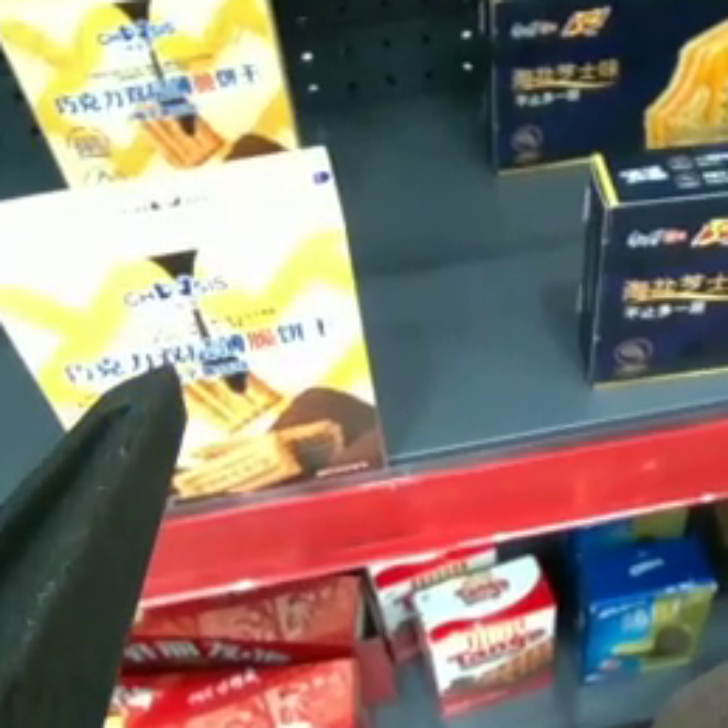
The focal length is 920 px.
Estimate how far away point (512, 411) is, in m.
0.422
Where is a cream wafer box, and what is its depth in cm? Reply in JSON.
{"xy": [178, 271], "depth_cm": 29.1}
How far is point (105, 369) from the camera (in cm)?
31.3
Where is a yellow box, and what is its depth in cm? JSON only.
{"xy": [133, 32], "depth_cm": 39.7}
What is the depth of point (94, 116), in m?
0.422
